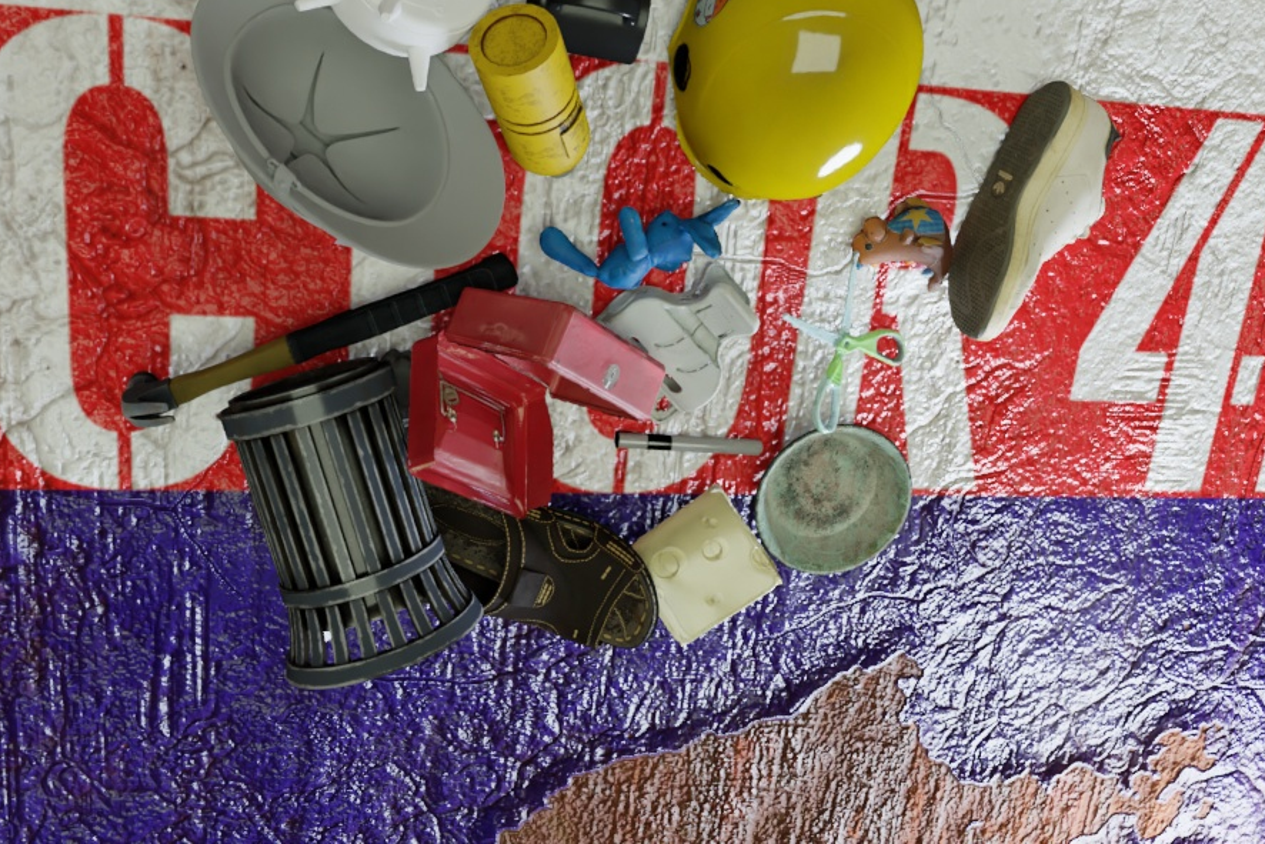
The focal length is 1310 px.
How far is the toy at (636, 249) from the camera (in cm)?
111.3
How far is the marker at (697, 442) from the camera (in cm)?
122.4
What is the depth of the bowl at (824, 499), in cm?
126.0
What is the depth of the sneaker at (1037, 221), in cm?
119.6
